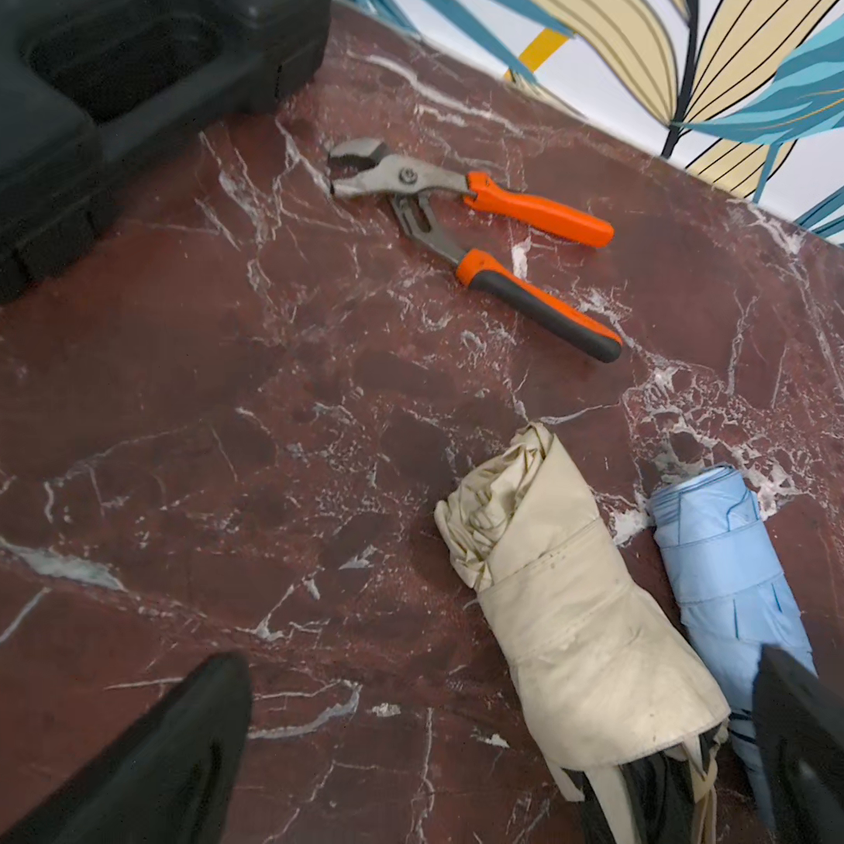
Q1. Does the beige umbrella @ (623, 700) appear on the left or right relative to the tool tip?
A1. right

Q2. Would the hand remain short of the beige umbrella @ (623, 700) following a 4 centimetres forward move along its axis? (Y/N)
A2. Y

